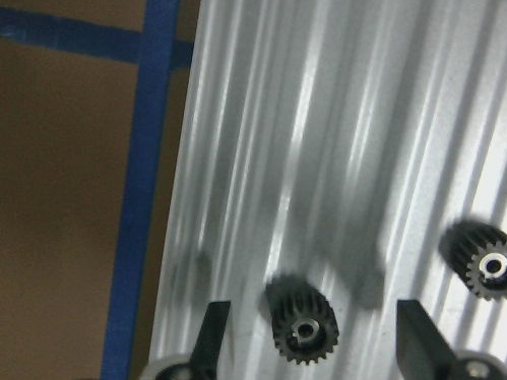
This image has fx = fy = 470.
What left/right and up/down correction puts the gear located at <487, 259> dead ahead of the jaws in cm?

right by 5.5 cm / up by 2.5 cm

